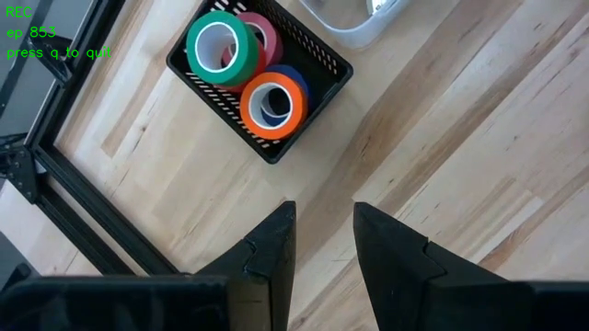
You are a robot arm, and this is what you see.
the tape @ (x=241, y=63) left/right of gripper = left
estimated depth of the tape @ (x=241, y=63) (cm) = 25.2
